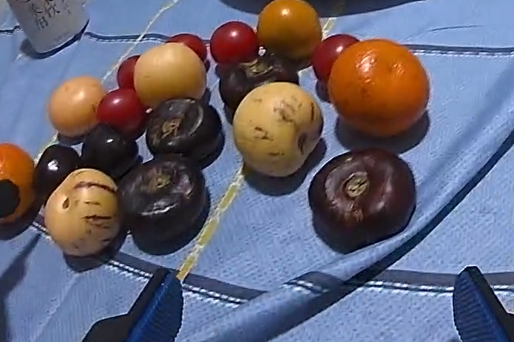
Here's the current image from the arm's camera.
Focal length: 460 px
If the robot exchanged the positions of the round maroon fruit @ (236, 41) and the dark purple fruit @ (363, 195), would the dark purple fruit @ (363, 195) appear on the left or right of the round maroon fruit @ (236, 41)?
left
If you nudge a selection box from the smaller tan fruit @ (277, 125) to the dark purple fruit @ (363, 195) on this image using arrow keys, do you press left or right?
right
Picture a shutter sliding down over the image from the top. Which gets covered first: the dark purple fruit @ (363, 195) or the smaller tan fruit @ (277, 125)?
the smaller tan fruit
